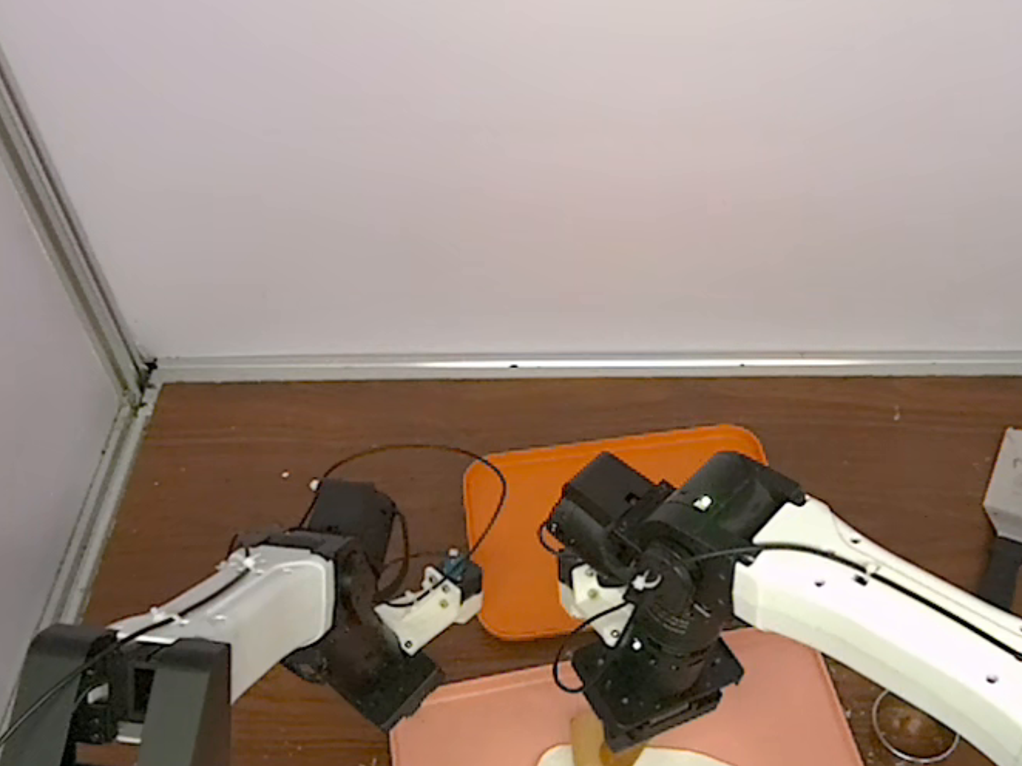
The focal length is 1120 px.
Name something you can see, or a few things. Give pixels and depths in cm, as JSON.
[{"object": "black handled metal spatula", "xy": [1019, 499], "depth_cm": 112.4}]
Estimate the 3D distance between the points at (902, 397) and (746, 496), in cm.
66.5
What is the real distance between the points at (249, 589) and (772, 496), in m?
0.302
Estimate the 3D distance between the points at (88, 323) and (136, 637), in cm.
75.0
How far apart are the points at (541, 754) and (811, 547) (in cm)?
43.1
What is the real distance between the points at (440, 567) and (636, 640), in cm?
26.1
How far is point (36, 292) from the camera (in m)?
1.129
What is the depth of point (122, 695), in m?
0.553
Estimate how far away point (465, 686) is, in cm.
95.9
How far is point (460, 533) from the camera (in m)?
1.084
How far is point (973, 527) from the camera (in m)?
1.102
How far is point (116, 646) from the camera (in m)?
0.547
